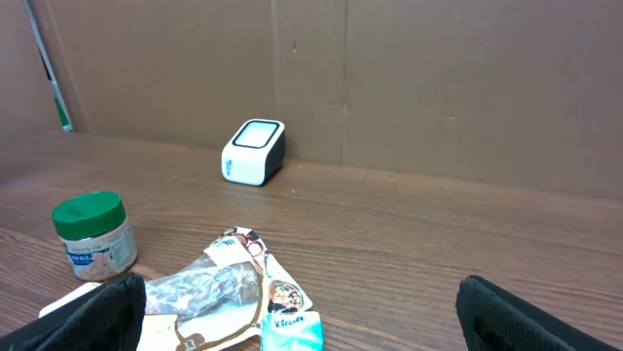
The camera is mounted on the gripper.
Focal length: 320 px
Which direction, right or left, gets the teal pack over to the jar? Left.
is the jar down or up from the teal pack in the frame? Up.
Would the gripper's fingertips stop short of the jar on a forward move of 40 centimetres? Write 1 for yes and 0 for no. 0
